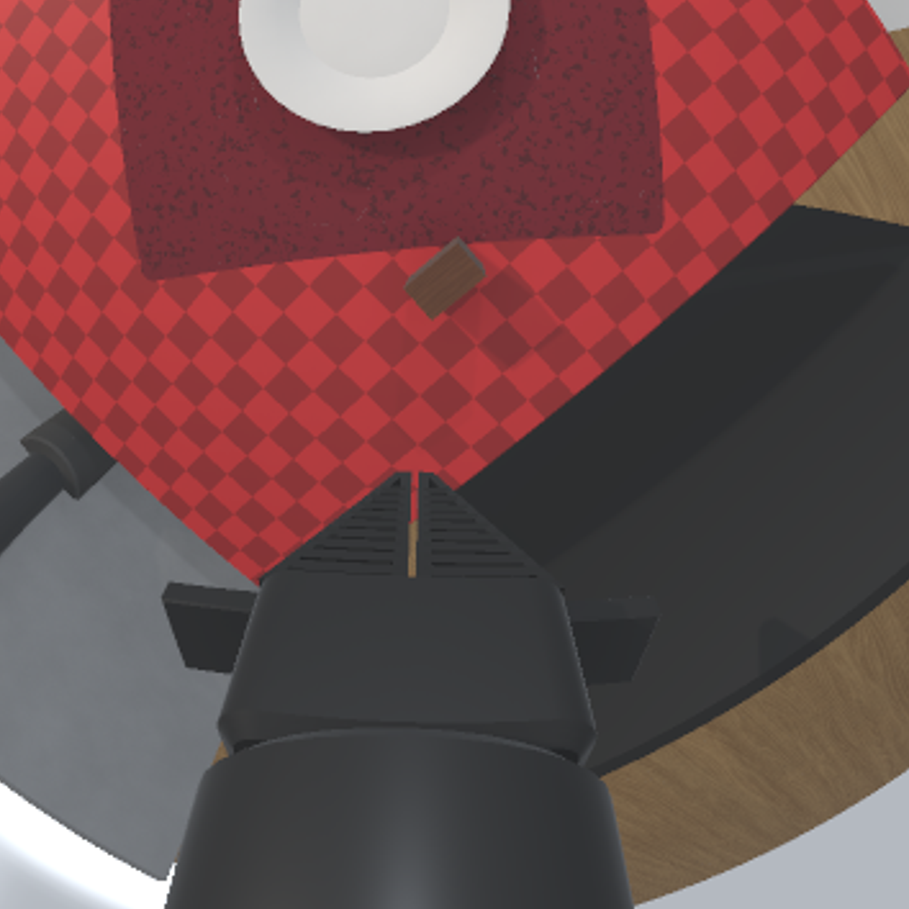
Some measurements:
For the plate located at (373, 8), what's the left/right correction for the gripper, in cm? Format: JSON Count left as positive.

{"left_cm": 3.3}

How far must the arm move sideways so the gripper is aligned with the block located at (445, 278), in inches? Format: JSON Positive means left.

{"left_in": -0.6}

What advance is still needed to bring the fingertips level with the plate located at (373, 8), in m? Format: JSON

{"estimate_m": 0.276}

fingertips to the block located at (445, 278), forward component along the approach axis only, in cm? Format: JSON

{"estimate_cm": 22.4}

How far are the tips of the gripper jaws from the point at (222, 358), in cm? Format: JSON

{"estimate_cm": 32.8}

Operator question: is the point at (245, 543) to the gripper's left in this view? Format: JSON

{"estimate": true}

